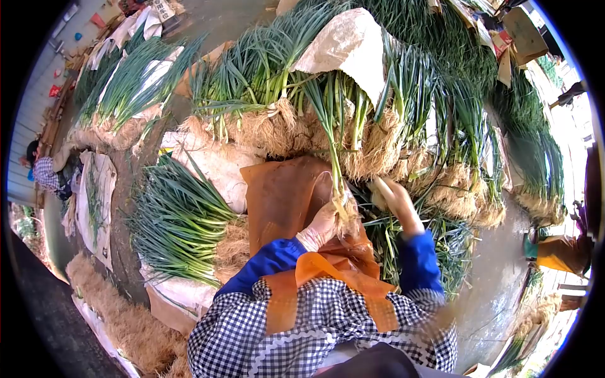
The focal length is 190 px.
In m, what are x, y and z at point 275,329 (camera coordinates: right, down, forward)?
(-0.039, 0.181, 0.206)

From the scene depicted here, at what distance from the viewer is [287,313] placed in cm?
22.9

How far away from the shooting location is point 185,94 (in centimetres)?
103.3

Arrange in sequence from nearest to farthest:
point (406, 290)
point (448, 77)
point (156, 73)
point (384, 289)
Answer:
point (384, 289) → point (406, 290) → point (448, 77) → point (156, 73)

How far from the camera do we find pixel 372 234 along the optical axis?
73.5 centimetres

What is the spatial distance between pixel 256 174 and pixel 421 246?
1.661ft

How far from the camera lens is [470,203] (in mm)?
665

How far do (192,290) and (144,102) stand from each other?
4.299 ft

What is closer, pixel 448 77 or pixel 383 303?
pixel 383 303

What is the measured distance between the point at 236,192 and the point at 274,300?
2.363ft

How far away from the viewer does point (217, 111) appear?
79.0 cm

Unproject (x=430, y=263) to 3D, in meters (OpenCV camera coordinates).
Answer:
(0.296, 0.169, 0.362)

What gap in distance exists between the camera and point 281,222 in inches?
20.45

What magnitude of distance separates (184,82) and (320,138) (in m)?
1.242

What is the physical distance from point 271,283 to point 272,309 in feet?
0.209

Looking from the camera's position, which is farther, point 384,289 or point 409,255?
point 409,255

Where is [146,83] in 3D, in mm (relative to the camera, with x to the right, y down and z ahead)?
(-1219, -830, 929)

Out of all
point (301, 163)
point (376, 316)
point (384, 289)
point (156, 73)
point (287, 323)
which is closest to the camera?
point (287, 323)

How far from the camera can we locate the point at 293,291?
0.930 feet

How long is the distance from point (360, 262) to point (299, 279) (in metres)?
0.267

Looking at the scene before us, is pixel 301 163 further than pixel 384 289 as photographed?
Yes

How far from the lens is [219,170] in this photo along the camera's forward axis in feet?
2.946

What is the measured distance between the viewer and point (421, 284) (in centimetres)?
35.4
